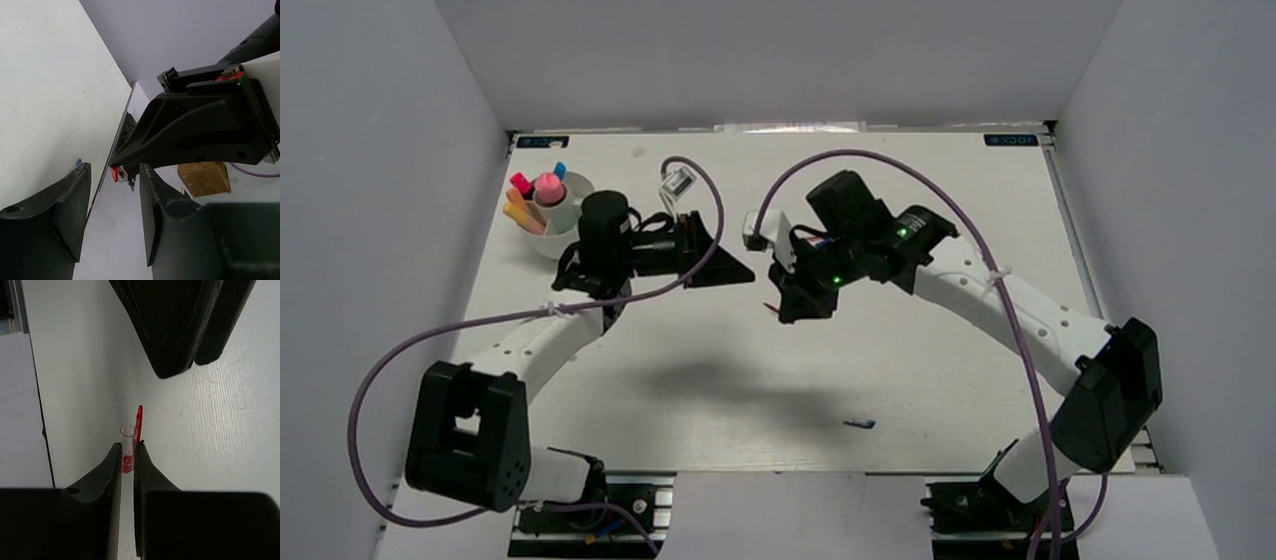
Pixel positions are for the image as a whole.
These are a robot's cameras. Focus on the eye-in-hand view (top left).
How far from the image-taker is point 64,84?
0.468 meters

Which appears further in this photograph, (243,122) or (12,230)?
(243,122)

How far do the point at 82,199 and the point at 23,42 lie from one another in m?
0.388

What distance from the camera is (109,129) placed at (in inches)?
22.86

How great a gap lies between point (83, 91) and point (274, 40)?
411mm

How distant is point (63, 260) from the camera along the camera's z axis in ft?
0.268

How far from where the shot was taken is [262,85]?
145 millimetres

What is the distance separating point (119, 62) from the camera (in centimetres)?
78.4

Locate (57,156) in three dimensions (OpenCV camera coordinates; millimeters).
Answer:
(-149, 30, 402)

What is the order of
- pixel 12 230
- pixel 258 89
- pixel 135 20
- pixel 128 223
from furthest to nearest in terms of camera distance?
pixel 135 20 → pixel 128 223 → pixel 258 89 → pixel 12 230

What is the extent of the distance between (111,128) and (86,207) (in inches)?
18.54

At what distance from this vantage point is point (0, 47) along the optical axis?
349mm

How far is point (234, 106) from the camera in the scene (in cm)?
14.3

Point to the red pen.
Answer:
[115, 173]

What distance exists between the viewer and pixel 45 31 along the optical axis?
1.490 feet

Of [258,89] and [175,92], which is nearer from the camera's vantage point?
[258,89]

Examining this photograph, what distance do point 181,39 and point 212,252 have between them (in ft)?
2.484

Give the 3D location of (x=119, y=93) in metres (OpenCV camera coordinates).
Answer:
(-0.062, -0.138, 0.680)
